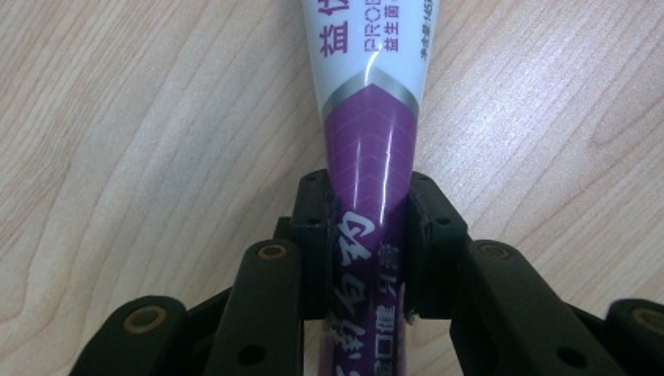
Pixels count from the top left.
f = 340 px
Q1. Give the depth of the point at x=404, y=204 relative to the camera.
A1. 0.083 m

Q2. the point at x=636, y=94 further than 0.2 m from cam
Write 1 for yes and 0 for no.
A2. 0

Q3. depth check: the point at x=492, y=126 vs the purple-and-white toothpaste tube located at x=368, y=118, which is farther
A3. The point at x=492, y=126

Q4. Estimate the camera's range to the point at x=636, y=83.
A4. 0.107 m

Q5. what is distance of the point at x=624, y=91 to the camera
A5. 0.108 m

